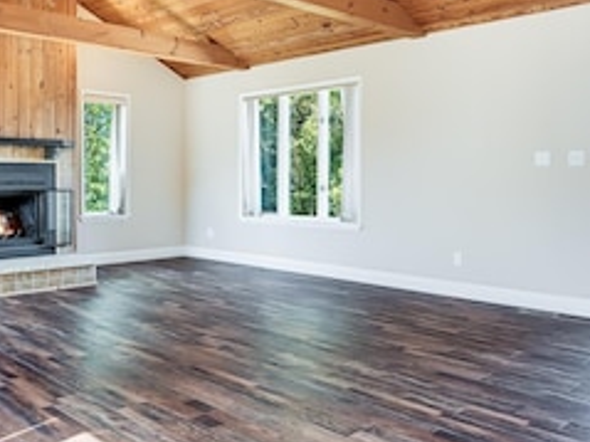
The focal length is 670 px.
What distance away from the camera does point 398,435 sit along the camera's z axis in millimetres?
3006

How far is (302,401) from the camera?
11.3 feet

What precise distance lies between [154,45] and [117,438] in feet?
16.1

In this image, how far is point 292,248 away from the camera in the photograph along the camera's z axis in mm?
7829

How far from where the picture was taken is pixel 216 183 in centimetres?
873

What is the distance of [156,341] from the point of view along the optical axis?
458cm

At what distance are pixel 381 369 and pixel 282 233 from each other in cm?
405

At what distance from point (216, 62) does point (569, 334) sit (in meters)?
4.90

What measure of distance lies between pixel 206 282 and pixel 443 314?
2.61m

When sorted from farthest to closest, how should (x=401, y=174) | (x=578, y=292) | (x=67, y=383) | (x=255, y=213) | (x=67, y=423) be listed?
(x=255, y=213), (x=401, y=174), (x=578, y=292), (x=67, y=383), (x=67, y=423)

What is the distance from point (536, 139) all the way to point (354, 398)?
3.20m

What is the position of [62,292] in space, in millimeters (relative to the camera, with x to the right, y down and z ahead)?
(-2221, 666, 6378)

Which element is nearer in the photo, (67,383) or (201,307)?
(67,383)

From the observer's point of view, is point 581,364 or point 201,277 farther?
point 201,277

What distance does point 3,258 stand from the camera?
22.3ft

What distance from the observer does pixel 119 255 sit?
8433 millimetres

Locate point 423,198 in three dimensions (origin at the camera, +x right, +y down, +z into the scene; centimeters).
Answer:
(122, -23, 651)

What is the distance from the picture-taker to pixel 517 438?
299 centimetres

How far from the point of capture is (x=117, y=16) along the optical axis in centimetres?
805

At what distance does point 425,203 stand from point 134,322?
9.73ft

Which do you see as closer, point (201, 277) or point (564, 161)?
point (564, 161)

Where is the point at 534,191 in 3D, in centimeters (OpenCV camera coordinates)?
(200, -26, 570)

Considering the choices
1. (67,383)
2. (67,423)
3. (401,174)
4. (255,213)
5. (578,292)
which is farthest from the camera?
(255,213)
